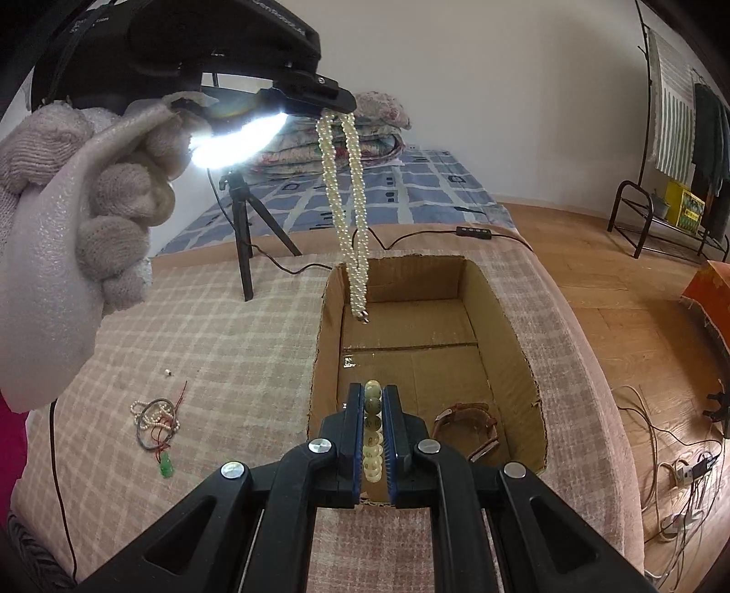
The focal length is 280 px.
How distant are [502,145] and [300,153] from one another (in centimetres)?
111.9

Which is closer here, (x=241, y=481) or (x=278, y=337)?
(x=241, y=481)

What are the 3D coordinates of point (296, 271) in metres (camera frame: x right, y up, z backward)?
(-0.117, 0.076, -0.451)

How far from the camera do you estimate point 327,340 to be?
0.882ft

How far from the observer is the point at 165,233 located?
716mm

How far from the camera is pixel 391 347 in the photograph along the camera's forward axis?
305mm

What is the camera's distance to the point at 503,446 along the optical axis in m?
0.21

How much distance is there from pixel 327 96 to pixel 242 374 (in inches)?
11.44

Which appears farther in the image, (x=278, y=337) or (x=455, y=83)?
(x=455, y=83)

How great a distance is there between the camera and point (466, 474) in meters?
0.06

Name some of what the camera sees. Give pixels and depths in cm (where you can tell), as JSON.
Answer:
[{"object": "green pendant", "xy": [167, 468], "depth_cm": 20.9}, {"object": "bead bracelet", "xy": [373, 434]}, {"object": "box", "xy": [329, 329], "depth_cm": 27.8}, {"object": "blanket", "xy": [228, 347], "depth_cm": 33.7}]

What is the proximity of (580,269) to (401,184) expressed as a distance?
855mm

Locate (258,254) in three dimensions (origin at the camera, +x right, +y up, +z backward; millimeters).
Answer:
(-213, 123, -513)

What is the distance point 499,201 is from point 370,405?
1.76 meters

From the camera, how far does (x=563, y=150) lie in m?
1.16

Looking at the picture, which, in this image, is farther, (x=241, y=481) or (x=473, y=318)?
(x=473, y=318)

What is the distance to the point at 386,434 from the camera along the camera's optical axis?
0.09 meters

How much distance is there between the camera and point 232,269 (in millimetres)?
483
